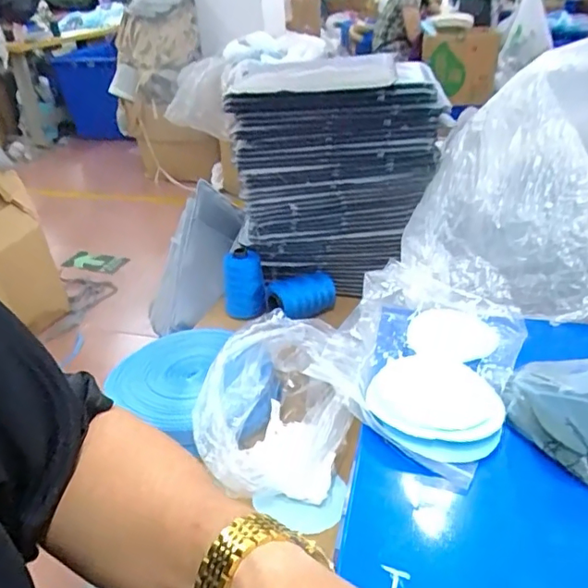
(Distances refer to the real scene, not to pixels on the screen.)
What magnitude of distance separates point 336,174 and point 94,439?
0.604 m

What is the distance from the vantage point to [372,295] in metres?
0.722

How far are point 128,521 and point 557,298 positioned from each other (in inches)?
23.37

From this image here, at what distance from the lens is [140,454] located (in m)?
0.314

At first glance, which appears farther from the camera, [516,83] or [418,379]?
[516,83]

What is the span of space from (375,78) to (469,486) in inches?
19.50

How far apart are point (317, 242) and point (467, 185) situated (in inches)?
10.19

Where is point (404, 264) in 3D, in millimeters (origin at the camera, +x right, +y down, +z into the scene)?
(154, -41, 748)

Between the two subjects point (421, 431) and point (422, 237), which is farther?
point (422, 237)

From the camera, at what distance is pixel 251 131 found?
810mm

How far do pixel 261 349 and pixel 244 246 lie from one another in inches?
10.14

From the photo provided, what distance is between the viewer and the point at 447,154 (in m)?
0.798

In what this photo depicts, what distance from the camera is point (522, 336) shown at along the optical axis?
0.637 metres

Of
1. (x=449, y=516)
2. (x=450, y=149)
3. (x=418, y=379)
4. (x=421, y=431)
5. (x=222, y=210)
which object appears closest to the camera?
(x=449, y=516)

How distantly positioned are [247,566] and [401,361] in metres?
0.401

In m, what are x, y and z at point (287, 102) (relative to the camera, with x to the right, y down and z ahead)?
(-0.010, -0.269, 0.757)

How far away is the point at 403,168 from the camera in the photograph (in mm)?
824

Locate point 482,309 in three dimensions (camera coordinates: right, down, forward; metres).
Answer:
(0.240, 0.019, 0.685)

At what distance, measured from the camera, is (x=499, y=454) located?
51.6 centimetres

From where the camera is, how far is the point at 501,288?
2.397ft

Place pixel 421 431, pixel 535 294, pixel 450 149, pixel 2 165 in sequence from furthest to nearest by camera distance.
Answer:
pixel 2 165 → pixel 450 149 → pixel 535 294 → pixel 421 431

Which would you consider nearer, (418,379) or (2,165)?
(418,379)

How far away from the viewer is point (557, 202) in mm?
679
